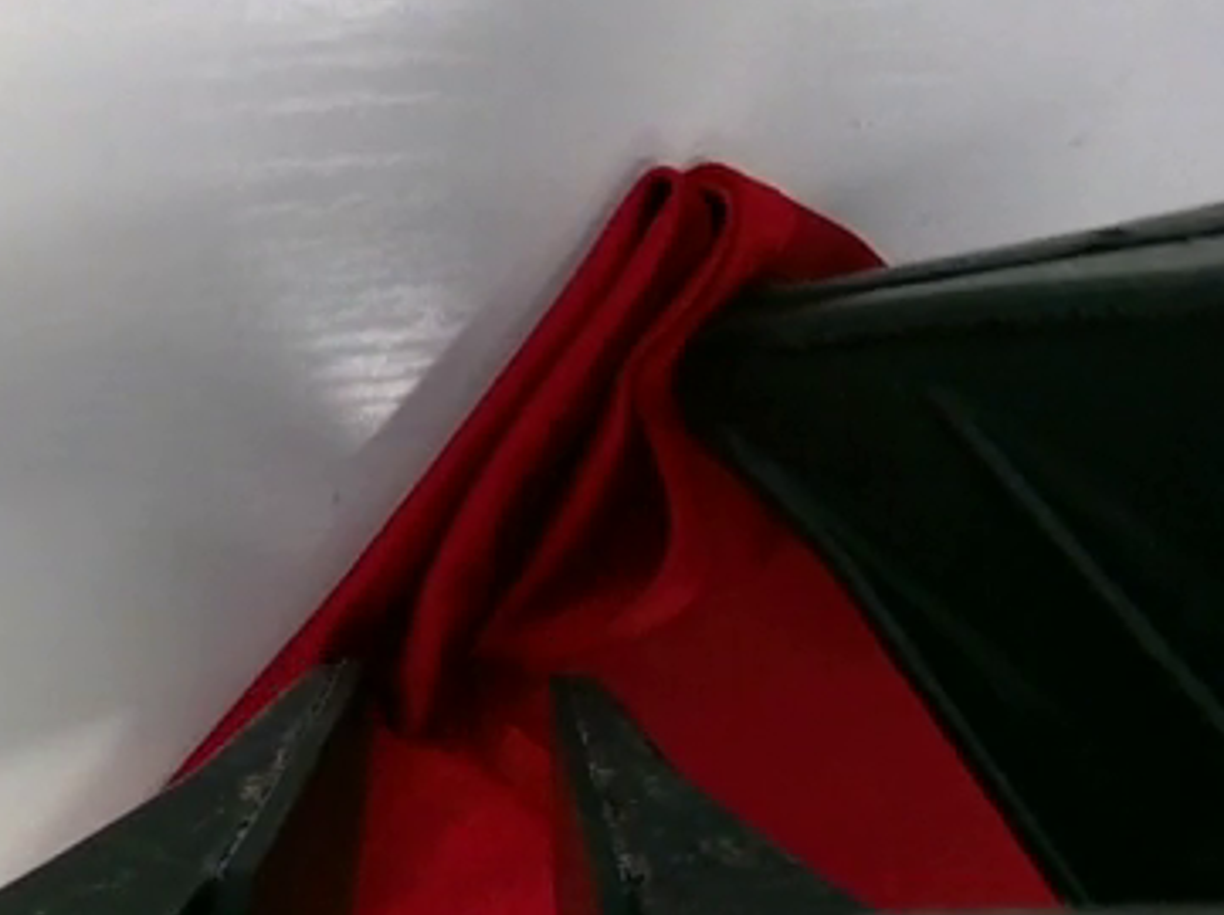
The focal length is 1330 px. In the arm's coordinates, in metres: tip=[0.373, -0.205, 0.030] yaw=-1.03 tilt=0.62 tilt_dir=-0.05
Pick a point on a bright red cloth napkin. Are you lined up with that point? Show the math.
Bright red cloth napkin: pixel (574, 537)
Where the gripper would land if it went straight down: (422, 651)
Error right in the image ~ 0.019 m
Error up in the image ~ 0.013 m
Image right, in the arm's axes = (cos(yaw), sin(yaw)) = (cos(-1.03), sin(-1.03)) = (0.515, -0.857)
Image up, in the arm's axes = (-sin(yaw), cos(yaw)) = (0.857, 0.515)
Move = error right * image right + error up * image up = 0.019 * (0.515, -0.857) + 0.013 * (0.857, 0.515) = (0.021, -0.010) m
Target = tip + move = (0.373, -0.205) + (0.021, -0.010) = (0.394, -0.215) m
Distance to move = sqrt(0.021**2 + (-0.010)**2) = 0.023 m
Lined up (within 0.02 m)? 0.023 >= 0.02, so no
